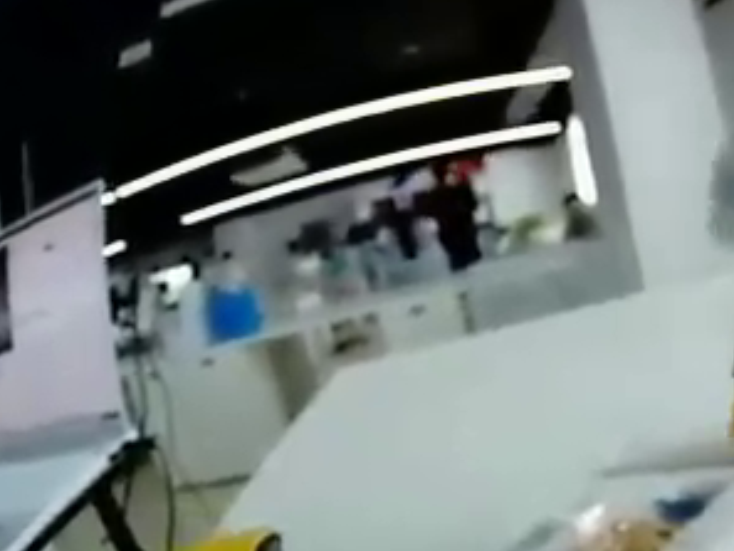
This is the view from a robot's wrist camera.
### What is the depth value of the spot at pixel (322, 53)?
A) 16.28 m
B) 3.78 m
C) 1.82 m
D) 7.84 m
B)

### In this picture, how far from the camera is the spot at pixel (418, 273)?
A) 6.72 m
B) 1.86 m
C) 3.54 m
D) 0.98 m
C)

### Compared with the spot at pixel (384, 235), is the spot at pixel (693, 80) farther from the camera?
A) No
B) Yes
A)

### I'd like to know the distance between the spot at pixel (418, 273) and the spot at pixel (174, 233).
A) 6.07 m
B) 3.22 m
C) 11.46 m
D) 1.70 m
B)

### How far back from the lens is the spot at pixel (260, 260)?
A) 8.35 m
B) 5.29 m
B)

### Checking: how far is the spot at pixel (174, 233) from my camera right now?
A) 5.49 m
B) 7.85 m
A)

